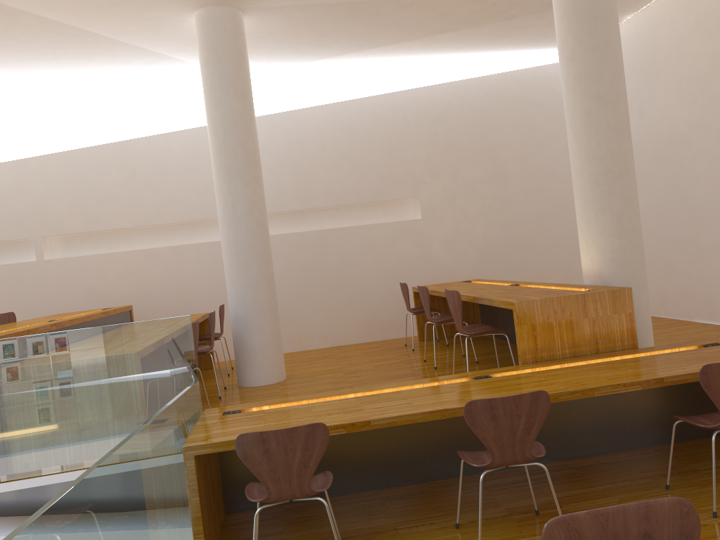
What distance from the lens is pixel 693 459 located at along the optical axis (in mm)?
3550

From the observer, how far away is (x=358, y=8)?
564cm

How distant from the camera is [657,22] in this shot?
20.2 ft

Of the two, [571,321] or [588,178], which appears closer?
[571,321]

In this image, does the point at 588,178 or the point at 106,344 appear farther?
the point at 588,178

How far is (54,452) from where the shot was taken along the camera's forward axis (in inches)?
135

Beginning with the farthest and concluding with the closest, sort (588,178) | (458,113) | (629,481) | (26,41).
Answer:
(458,113) → (26,41) → (588,178) → (629,481)

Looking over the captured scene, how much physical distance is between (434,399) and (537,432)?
0.58 meters

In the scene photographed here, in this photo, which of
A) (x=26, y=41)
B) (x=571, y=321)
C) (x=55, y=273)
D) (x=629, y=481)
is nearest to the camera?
(x=629, y=481)

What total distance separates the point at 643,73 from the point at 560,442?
4448 millimetres

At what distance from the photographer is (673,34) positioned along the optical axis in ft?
19.4

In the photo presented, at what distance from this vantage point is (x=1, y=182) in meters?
6.90

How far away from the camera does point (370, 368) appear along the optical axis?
556 cm

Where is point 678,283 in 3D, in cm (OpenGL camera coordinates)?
(321, -14, -629)

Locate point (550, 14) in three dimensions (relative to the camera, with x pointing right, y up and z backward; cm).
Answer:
(190, 255, -621)

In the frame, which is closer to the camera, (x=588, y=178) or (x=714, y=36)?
(x=588, y=178)

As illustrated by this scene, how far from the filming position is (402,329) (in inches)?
292

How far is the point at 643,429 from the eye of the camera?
3824 mm

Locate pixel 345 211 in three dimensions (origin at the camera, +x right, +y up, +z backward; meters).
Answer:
(-0.17, 0.71, -7.56)

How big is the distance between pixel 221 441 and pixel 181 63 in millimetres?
5003

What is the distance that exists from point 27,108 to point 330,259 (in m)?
3.82

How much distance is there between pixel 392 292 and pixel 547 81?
10.5 feet

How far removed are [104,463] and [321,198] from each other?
542 centimetres
